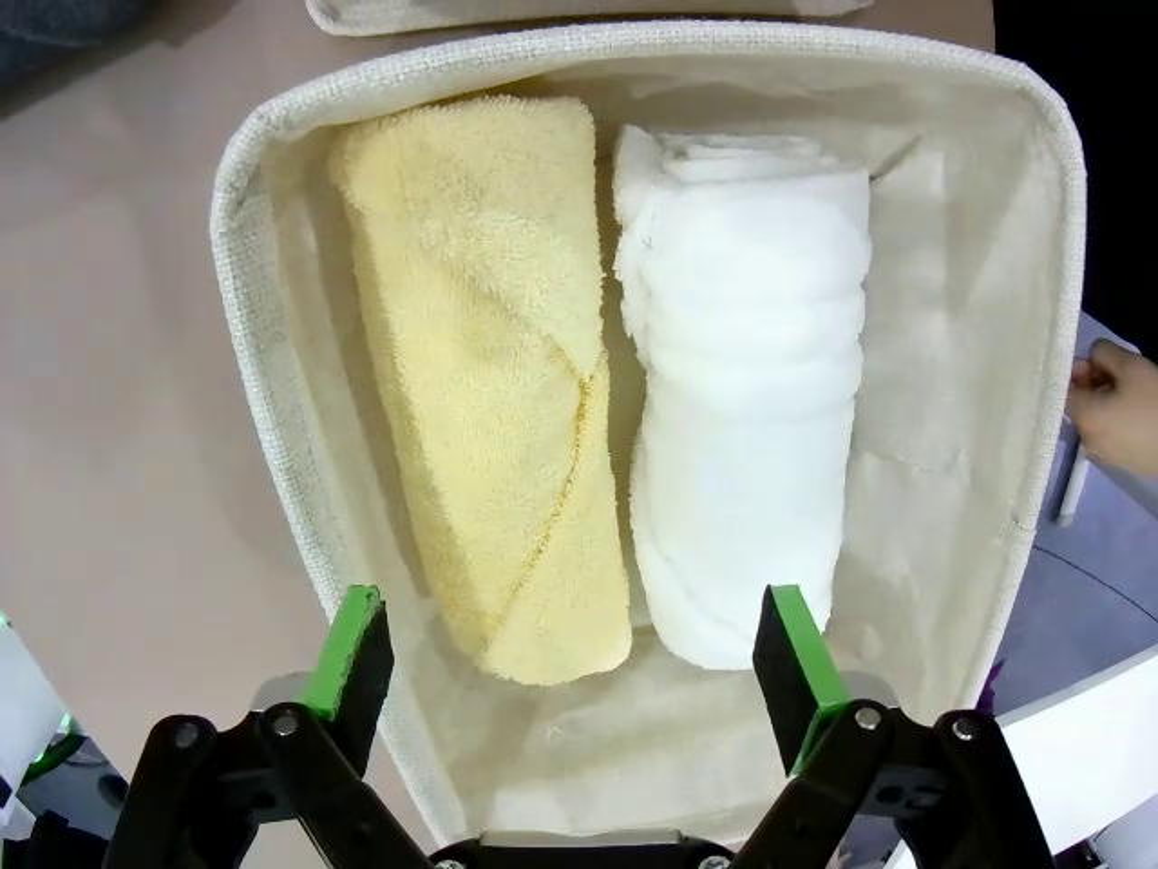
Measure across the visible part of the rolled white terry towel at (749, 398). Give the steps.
True size ~ 7.0 cm
Opposite edges: (646, 398), (856, 398)
Size in the image = 856 - 646 = 210 px
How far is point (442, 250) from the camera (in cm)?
16.8
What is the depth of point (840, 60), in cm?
12.7
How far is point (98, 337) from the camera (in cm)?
23.3
